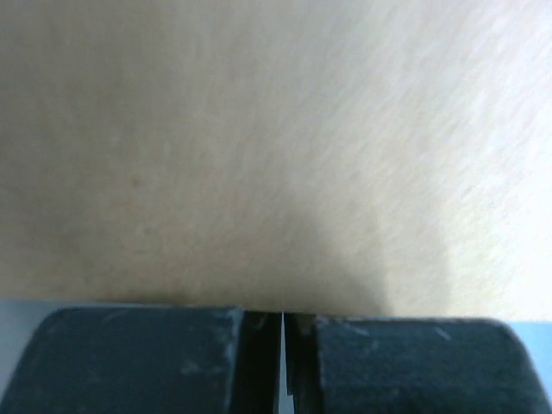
[INFO] the surface at (357, 390) z distance from camera: 2.9 cm.
[INFO] measured depth of the surface at (385, 391): 2.9 cm.
[INFO] point-to-point distance the surface at (19, 386)–the surface at (434, 327): 3.9 cm.
[INFO] distance camera to the surface at (189, 365): 3.1 cm.
[INFO] measured depth of the surface at (434, 327): 3.3 cm.
